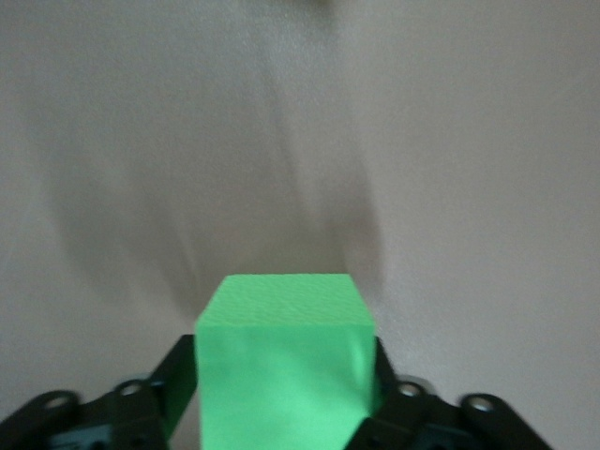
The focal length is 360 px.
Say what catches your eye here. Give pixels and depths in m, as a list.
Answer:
- green cube (280, 366): 0.115 m

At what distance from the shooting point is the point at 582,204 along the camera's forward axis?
177mm

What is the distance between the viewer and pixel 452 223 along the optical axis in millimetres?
177

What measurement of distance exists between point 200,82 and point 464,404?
0.160 metres

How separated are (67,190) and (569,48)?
0.242 metres

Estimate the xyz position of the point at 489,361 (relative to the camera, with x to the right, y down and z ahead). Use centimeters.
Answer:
(9.8, 6.9, 18.8)

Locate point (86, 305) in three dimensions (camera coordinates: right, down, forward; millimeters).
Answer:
(-106, 37, 177)

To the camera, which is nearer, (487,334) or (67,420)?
(67,420)

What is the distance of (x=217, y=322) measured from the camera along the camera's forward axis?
0.376 ft

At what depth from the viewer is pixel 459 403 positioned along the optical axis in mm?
103

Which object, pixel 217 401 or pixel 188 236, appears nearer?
pixel 217 401

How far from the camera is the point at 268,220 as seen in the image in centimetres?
17.4

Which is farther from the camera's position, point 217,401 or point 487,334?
point 487,334

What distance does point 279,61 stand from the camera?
163 millimetres

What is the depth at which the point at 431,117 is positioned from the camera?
16.9 cm

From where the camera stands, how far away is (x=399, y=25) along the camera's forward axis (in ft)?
0.532

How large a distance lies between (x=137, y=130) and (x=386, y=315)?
0.487 feet

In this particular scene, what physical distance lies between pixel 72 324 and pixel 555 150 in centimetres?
25.0
